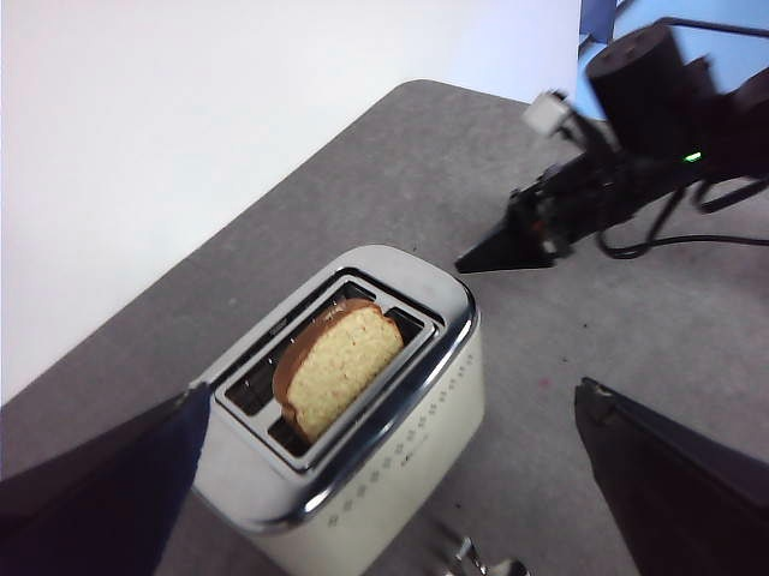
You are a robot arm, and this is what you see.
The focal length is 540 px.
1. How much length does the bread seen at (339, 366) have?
Somewhere around 0.104 m.
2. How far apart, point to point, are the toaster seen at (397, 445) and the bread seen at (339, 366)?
About 0.072 m apart.
